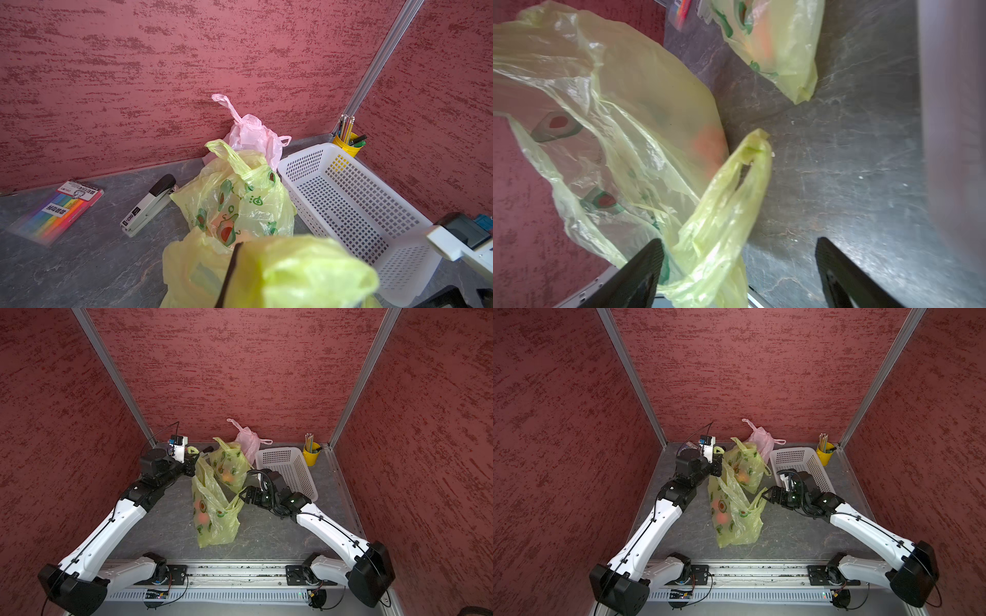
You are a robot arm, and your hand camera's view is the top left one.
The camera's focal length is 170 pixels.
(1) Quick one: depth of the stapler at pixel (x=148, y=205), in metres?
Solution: 0.40 m
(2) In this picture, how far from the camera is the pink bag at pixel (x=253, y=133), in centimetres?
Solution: 45 cm
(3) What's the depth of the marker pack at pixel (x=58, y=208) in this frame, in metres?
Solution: 0.39 m
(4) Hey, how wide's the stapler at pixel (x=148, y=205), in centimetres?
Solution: 5 cm
